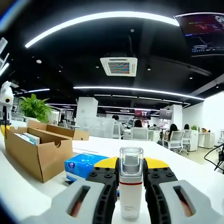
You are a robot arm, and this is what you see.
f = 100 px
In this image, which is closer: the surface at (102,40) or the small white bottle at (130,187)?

the small white bottle at (130,187)

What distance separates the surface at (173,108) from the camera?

about 4.40 metres

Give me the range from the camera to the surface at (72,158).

about 0.20 metres

